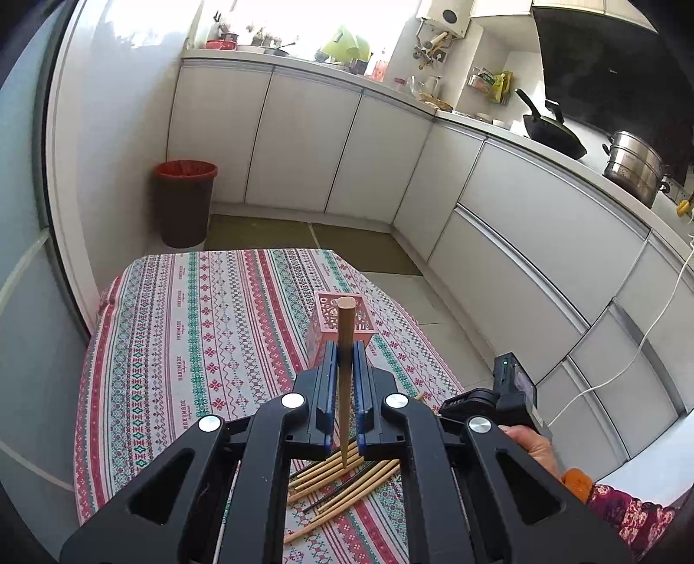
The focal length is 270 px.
How far does the camera sit from pixel (489,126)? In meters, please. No need to be exact. Return JSON.
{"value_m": 0.80}
I wonder if the tablecloth at pixel (182,329) is further away from the camera than pixel (490,203). Return JSON.
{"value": false}
What's the distance to pixel (559,390) from the camera position? In meters, please. No need to be exact. Return JSON.
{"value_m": 0.57}
How far into the scene is pixel (132,203), counting from the camera? In meters, please. No need to be exact. Return JSON.
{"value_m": 0.62}
Along the viewing direction, how far away is pixel (157,313)? In meters, please. No need to be exact. Return JSON.
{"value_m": 0.36}
What's nearer the camera in this picture, pixel (201,391) or pixel (330,202)? Return JSON.
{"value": "pixel (201,391)"}
Now find how far pixel (330,202) is from the tablecloth at pixel (182,329). In meters, please. No need to be exact. Return JSON.
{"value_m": 1.07}
